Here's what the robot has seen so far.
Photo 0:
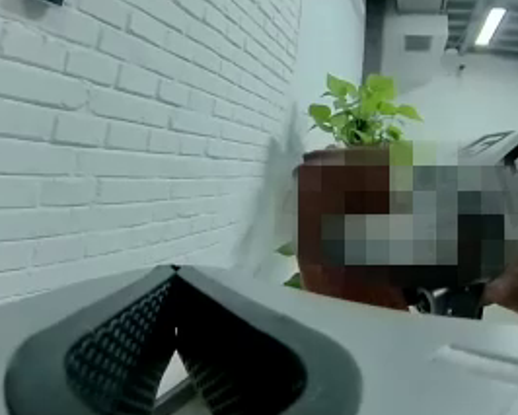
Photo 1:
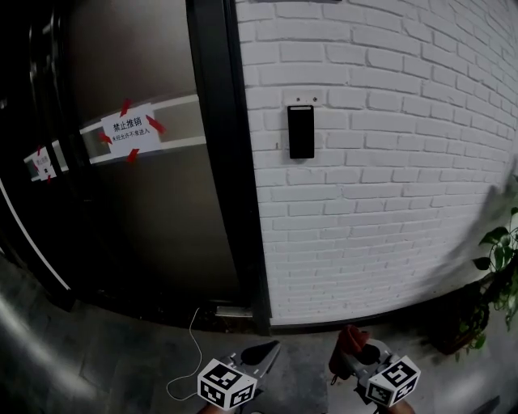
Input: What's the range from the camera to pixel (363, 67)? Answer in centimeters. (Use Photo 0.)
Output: 360.9
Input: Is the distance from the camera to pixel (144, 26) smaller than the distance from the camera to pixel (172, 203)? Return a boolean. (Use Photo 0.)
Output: true
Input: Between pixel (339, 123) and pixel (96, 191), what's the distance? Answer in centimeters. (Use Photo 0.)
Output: 123.6
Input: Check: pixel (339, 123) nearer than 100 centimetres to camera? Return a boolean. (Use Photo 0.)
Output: false
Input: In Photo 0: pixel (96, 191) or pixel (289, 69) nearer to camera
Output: pixel (96, 191)
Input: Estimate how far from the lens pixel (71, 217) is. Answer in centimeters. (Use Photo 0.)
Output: 52.6
